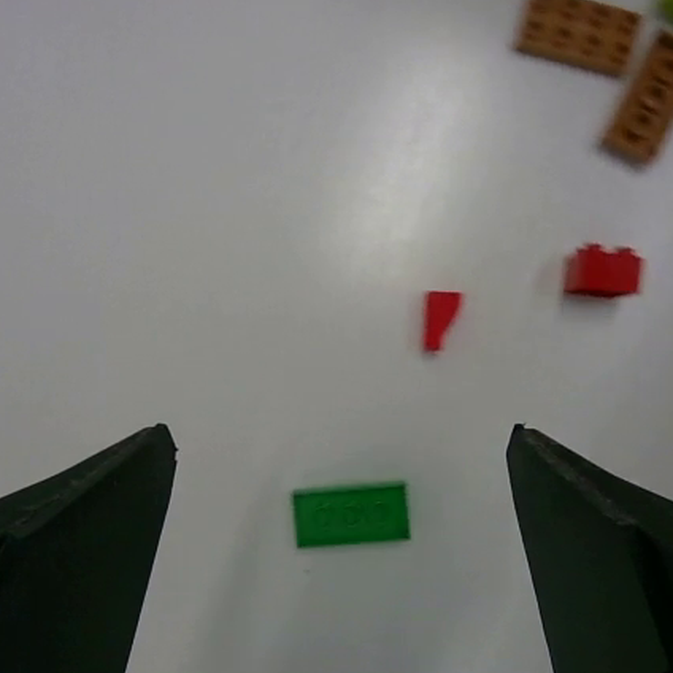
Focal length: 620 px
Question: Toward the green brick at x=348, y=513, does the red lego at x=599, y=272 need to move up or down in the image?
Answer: down

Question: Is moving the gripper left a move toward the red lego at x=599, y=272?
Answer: no

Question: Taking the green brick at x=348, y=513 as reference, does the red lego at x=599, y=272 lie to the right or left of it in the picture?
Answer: right

